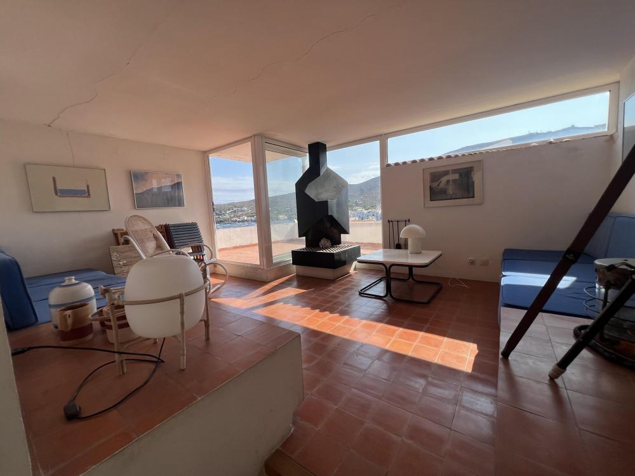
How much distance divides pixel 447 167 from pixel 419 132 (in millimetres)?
760

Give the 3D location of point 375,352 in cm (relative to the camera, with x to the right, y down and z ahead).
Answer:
(45, 89, 197)

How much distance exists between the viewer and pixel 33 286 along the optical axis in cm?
257

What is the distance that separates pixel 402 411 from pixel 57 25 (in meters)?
3.06

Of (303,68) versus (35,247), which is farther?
(35,247)

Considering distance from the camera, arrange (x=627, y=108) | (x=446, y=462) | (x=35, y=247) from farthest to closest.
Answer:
(x=35, y=247)
(x=627, y=108)
(x=446, y=462)

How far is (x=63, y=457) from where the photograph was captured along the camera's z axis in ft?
1.97

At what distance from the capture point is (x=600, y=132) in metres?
2.91

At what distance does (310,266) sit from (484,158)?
2.98 meters

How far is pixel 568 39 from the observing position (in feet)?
6.40

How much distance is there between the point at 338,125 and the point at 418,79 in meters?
1.41

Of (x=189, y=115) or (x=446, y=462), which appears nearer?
(x=446, y=462)

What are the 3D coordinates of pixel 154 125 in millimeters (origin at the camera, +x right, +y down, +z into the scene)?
(-2125, -1463, 3295)

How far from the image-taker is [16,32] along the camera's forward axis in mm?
1563

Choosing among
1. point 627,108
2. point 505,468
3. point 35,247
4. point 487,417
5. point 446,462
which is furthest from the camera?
point 35,247

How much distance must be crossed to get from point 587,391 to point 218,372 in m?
1.38

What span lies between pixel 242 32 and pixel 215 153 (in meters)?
3.26

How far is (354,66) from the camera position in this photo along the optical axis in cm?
220

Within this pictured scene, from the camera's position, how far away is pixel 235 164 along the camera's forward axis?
15.7 ft

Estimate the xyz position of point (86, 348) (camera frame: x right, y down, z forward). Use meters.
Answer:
(-0.95, 0.45, 1.04)

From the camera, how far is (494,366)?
1714 millimetres

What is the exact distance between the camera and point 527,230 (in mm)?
3312

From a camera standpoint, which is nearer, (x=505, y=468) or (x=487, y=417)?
(x=505, y=468)
